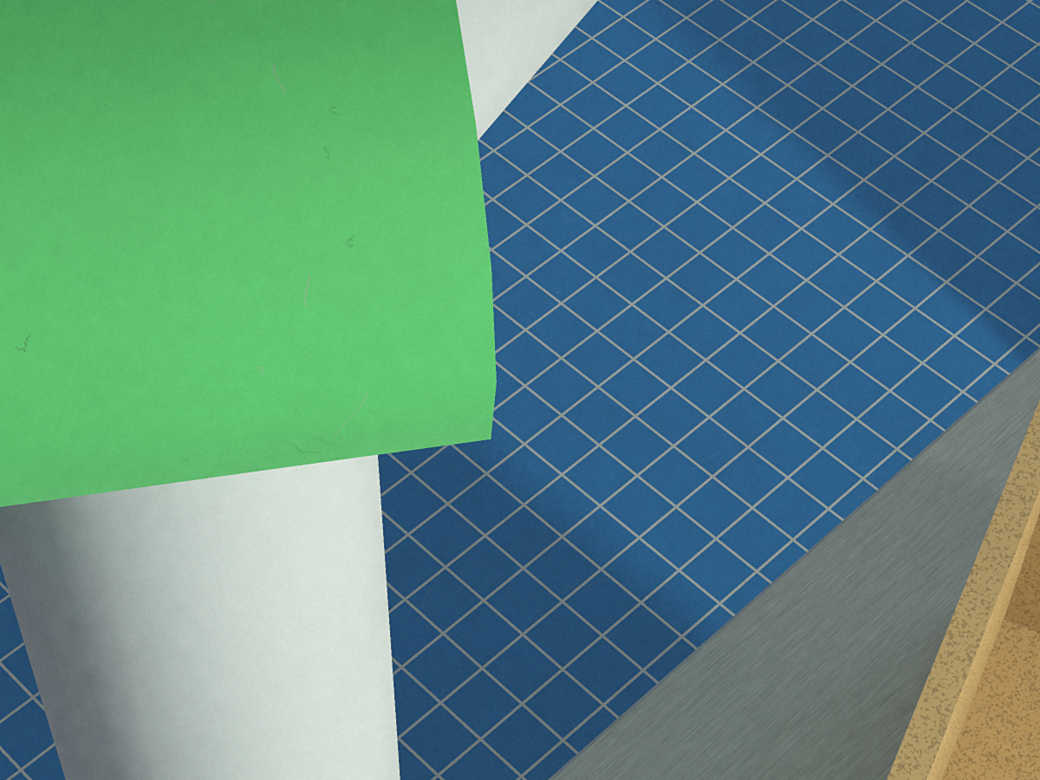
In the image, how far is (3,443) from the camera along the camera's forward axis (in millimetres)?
310

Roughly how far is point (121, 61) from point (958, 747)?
59.7 cm

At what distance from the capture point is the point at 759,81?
2018 mm

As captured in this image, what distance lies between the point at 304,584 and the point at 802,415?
1424mm

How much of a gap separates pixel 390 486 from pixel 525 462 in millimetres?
109

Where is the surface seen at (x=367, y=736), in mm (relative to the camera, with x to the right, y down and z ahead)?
(-30, 68, 435)

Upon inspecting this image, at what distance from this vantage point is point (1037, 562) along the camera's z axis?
0.825m

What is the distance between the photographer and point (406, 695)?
63.39 inches

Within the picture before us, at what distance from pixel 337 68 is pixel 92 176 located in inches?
1.43

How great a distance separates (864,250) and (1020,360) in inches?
6.61

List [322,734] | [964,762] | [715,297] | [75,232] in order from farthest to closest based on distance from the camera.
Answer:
1. [715,297]
2. [964,762]
3. [322,734]
4. [75,232]

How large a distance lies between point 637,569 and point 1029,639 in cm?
83.4

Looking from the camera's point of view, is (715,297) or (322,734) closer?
(322,734)

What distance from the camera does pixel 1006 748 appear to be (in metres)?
0.825

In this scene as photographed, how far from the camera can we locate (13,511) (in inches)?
14.14

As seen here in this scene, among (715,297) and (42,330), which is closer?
(42,330)

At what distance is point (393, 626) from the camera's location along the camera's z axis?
1647 mm

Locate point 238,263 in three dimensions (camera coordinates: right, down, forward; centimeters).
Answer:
(-3.8, -1.7, 30.1)

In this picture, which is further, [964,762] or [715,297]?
[715,297]

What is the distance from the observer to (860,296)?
1856 mm

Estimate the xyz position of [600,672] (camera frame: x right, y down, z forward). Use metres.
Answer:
(0.059, 0.208, 1.624)

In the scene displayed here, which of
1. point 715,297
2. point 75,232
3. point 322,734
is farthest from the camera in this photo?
point 715,297

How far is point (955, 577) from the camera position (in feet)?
2.874
